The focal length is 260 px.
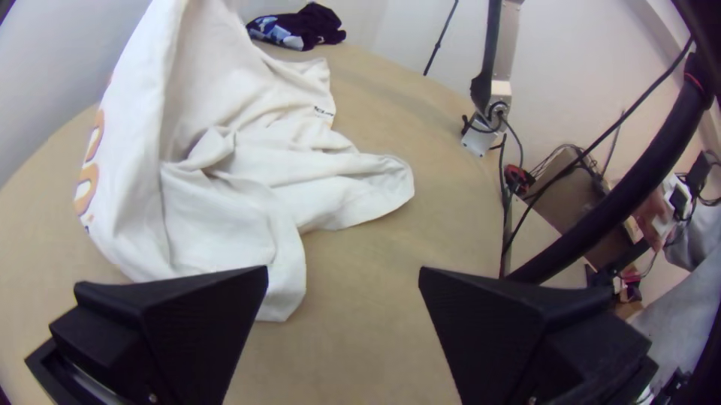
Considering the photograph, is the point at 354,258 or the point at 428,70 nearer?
the point at 354,258

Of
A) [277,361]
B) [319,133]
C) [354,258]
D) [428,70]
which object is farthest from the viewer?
[428,70]

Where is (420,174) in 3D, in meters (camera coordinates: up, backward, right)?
(0.049, -0.368, 0.116)

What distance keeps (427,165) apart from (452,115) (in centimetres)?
25.4

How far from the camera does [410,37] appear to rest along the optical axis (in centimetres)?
142.0

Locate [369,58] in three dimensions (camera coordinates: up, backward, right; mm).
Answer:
(425, -651, 77)

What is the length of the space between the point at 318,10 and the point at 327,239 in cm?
75.0

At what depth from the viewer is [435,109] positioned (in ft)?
1.755

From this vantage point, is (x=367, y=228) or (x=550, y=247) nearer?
(x=550, y=247)

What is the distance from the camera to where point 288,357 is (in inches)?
7.20

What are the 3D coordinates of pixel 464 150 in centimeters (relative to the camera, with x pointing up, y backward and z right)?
(11.1, -45.3, 23.6)

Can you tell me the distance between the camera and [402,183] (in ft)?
1.002

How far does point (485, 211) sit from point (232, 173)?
353 mm

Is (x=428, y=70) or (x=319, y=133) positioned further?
(x=428, y=70)

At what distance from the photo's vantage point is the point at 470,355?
64 mm

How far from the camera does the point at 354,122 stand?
41.0cm

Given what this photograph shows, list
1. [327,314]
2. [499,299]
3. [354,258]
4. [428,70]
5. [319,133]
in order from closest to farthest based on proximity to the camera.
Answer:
[499,299]
[327,314]
[354,258]
[319,133]
[428,70]

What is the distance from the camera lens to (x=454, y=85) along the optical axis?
1346 mm

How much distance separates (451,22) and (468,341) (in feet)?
5.246

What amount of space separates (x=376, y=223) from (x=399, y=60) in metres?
1.690

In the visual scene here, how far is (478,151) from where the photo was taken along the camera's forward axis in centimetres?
46.2

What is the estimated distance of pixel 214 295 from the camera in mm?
68

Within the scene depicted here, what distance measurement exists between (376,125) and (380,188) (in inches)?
6.86
